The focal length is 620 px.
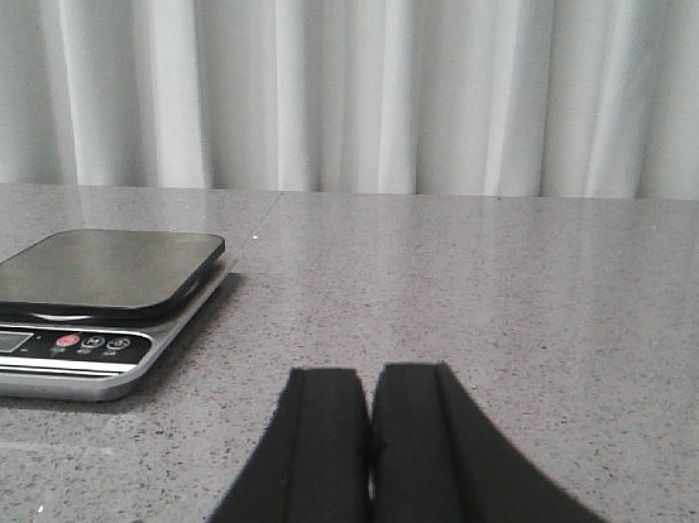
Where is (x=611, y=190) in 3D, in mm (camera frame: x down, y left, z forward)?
(-90, -328, 779)

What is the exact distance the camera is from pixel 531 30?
2.344 feet

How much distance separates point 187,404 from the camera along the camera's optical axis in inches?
12.99

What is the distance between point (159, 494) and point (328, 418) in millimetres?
204

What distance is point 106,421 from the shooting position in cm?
31.6

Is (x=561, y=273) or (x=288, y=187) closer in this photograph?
(x=561, y=273)

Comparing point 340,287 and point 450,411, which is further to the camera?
point 340,287

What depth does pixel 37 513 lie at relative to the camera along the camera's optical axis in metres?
0.257

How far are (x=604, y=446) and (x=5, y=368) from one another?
0.985 feet

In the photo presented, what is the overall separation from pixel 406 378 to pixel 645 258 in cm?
52.2

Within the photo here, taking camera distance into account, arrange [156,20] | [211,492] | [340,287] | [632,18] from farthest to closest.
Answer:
[156,20] > [632,18] > [340,287] > [211,492]

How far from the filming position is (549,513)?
0.071m

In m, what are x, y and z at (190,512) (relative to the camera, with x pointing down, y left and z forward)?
(0.101, 0.064, 0.257)

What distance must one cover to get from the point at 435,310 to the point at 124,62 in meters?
0.563

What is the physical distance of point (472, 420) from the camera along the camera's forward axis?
3.58 inches

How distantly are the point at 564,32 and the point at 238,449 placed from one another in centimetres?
64.2

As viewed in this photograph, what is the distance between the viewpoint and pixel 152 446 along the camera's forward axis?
0.974 feet

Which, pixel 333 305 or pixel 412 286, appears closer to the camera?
pixel 333 305

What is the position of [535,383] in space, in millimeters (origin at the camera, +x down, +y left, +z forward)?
(69, -105, 355)

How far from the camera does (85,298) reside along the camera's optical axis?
37.2 cm

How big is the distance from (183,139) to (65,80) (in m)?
0.165

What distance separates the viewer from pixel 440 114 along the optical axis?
0.773 metres

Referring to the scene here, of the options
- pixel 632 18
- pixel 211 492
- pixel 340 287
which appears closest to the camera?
pixel 211 492
